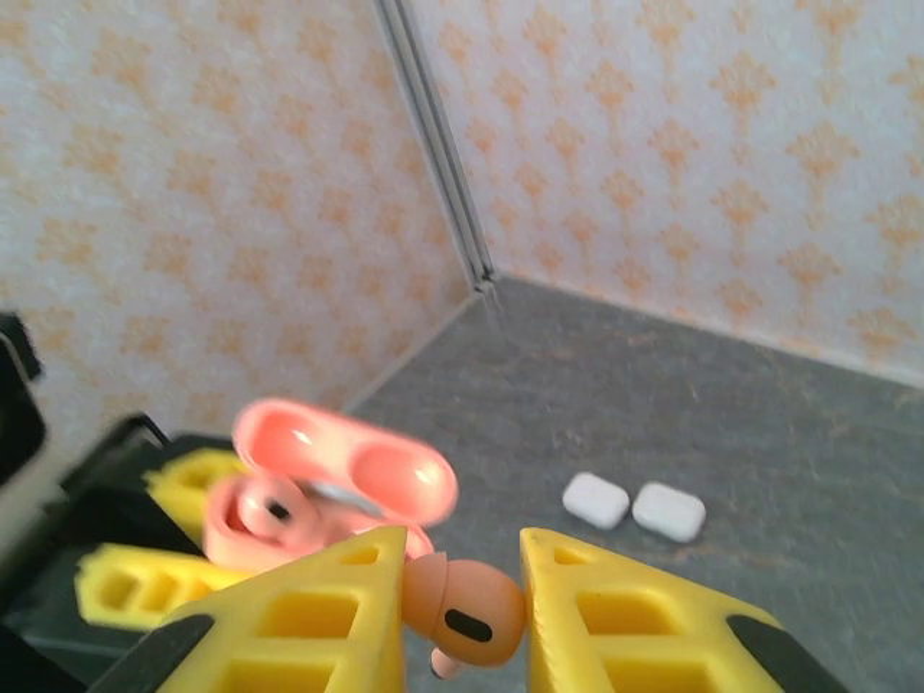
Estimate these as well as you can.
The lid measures 1.7 centimeters across.
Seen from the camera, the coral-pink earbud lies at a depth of 13.7 centimeters.
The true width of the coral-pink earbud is 2.0 centimeters.
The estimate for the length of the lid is 6.1 centimeters.
